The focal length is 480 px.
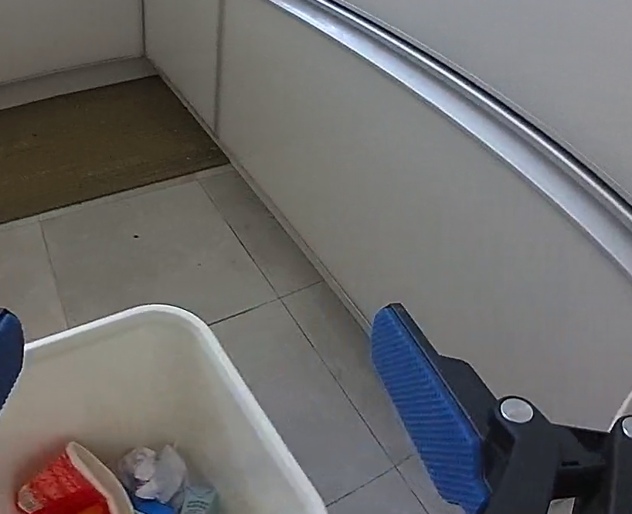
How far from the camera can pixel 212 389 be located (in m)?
0.335

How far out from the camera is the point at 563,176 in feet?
1.009

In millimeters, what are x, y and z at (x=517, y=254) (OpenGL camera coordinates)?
(165, -3, -363)

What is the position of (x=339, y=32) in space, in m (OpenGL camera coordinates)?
(0.032, 0.223, -0.444)

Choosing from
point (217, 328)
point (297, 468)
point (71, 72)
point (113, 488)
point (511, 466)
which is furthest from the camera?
point (71, 72)

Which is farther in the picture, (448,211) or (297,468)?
(448,211)

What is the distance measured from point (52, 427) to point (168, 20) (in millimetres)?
762

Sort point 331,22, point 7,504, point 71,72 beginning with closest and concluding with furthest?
1. point 7,504
2. point 331,22
3. point 71,72

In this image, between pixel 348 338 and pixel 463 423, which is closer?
pixel 463 423

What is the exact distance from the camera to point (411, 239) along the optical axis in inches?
18.40

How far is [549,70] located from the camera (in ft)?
0.935

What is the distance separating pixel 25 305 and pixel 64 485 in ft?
1.068

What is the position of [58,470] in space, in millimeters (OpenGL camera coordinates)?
(-219, -206, -360)

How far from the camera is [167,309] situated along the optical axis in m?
0.330

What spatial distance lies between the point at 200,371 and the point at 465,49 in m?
0.316

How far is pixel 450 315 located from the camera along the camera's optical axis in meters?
0.452

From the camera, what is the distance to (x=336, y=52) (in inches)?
18.05

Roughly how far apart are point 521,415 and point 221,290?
629mm

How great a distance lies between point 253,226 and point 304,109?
0.282m

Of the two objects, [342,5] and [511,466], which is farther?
[342,5]

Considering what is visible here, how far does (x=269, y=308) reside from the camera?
0.678 metres

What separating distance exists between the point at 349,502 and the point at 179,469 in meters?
0.203

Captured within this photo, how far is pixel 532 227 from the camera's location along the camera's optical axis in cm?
34.2
